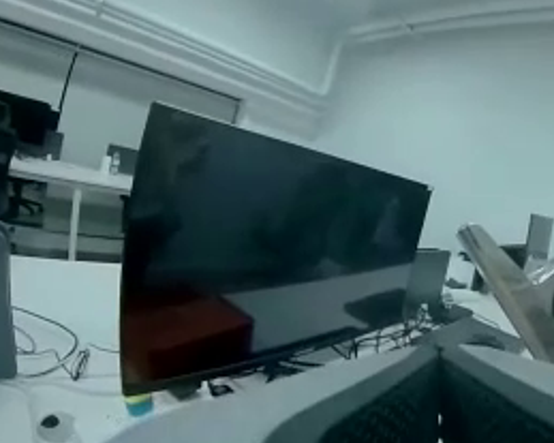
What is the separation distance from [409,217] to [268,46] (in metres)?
3.620

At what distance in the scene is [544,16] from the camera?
5.112 ft

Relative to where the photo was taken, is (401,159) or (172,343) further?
(401,159)

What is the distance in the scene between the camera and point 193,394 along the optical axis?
0.583m

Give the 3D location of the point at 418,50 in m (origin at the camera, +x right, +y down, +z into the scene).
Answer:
(1.394, -1.909, 3.038)

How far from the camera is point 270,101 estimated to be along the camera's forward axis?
402.6 centimetres

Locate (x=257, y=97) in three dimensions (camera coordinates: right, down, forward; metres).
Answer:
(-0.294, -1.458, 3.941)

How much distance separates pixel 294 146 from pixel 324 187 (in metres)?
0.095

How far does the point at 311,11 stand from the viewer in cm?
370.8

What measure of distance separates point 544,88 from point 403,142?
1531 mm

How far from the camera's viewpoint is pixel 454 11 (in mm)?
2201

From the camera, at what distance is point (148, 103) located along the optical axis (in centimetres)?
357.6

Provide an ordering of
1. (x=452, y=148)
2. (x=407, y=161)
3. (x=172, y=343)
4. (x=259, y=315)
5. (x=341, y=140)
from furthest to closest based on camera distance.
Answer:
(x=341, y=140), (x=407, y=161), (x=452, y=148), (x=259, y=315), (x=172, y=343)

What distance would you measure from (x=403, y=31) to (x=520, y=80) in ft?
4.521

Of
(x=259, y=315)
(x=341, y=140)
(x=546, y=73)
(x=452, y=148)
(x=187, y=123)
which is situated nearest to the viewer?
(x=187, y=123)

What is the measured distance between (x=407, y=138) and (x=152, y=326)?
3154 mm

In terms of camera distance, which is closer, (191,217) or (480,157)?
(191,217)

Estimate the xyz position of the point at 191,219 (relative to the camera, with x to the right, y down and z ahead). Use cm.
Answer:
(-10.9, -0.2, 44.9)

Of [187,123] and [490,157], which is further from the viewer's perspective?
[490,157]

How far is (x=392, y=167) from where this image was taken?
322.3cm

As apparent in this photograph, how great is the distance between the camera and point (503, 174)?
215.9cm

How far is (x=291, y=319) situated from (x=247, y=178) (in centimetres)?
26.7

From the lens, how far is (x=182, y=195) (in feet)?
1.426
